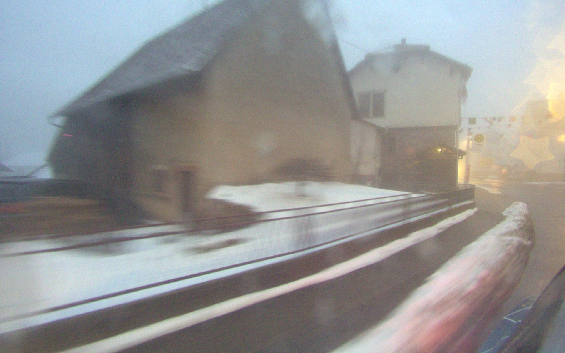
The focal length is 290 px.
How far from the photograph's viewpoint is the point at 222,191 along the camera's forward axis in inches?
319

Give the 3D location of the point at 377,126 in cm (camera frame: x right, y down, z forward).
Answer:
(705, -317, 2084)

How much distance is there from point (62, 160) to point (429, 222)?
63.0 feet

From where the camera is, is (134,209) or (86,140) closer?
(134,209)

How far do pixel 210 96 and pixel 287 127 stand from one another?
8.49 m

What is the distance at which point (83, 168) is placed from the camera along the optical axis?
48.5ft

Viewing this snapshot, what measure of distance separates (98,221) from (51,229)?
712 mm

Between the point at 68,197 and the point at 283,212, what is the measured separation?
13.6 feet

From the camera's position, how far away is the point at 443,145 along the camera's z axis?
62.4ft

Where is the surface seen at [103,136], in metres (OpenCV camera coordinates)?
(-7.76, -1.58, 12.91)

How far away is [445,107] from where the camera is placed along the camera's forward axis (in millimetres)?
21399

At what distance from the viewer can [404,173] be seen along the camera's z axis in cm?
2142

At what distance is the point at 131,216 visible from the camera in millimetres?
9348

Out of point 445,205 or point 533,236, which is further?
point 445,205

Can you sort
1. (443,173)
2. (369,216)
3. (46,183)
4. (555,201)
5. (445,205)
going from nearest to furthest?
(46,183) < (369,216) < (445,205) < (555,201) < (443,173)

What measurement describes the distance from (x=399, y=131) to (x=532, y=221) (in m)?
15.5

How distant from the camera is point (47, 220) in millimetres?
4914

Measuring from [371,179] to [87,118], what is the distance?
15411 millimetres

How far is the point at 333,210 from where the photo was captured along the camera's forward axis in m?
6.87

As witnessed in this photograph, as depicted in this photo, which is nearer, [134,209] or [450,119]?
[134,209]

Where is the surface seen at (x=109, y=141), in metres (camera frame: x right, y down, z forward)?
(-7.21, -1.29, 12.44)

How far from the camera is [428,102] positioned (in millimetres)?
21847

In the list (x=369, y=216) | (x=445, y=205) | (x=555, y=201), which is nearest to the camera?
(x=369, y=216)
